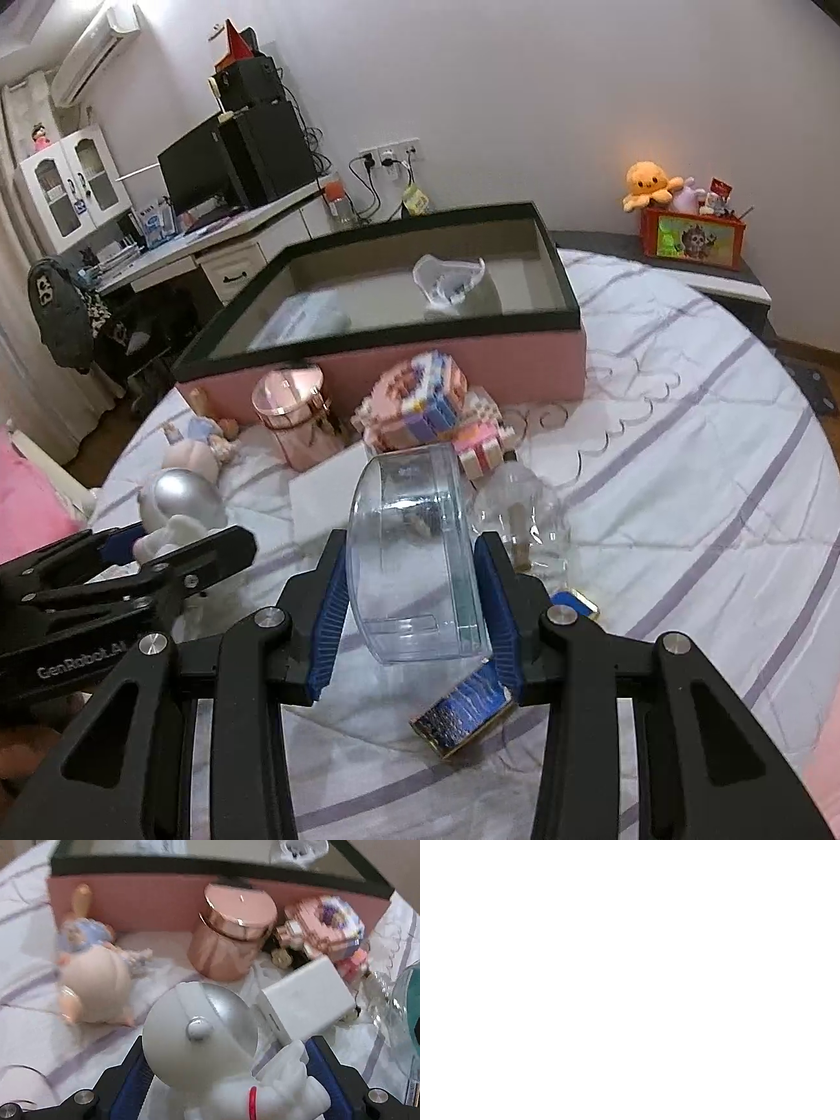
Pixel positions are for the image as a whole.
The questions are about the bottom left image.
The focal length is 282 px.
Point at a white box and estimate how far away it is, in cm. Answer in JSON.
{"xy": [303, 1001], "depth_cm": 15.7}
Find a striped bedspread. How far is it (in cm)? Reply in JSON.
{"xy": [7, 1015], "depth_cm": 12.3}
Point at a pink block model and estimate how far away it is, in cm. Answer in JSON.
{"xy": [326, 933], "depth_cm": 17.9}
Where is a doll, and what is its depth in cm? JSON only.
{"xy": [93, 974], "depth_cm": 12.4}
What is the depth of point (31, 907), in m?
0.179
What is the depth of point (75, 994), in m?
0.120
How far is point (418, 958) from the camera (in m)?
0.264
